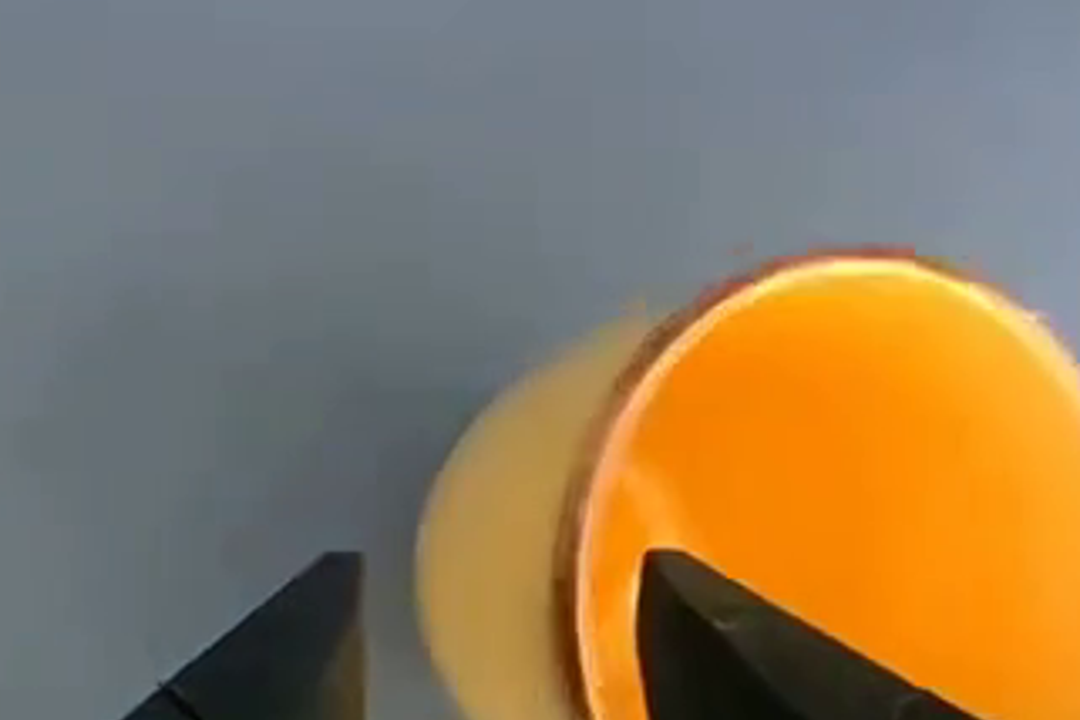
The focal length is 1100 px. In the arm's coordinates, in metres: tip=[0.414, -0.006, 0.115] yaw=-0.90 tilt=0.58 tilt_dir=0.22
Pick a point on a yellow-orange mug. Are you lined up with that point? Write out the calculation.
Yellow-orange mug: pixel (832, 553)
Spot straight below the gripper: (325, 610)
Offset right in the picture ≈ 0.074 m
Offset up in the picture ≈ 0.009 m
Picture right, in the arm's axes = (cos(yaw), sin(yaw)) = (cos(-0.90), sin(-0.90)) = (0.622, -0.783)
Picture up, in the arm's axes = (-sin(yaw), cos(yaw)) = (0.783, 0.622)
Move = offset right × picture right + offset up × picture up = 0.074 × (0.622, -0.783) + 0.009 × (0.783, 0.622) = (0.053, -0.052) m
Goal = tip + move = (0.414, -0.006) + (0.053, -0.052) = (0.467, -0.058) m
Distance to move = √(0.053² + (-0.052)²) = 0.074 m
Lined up (within 0.02 m)? 0.074 ≥ 0.02, so no
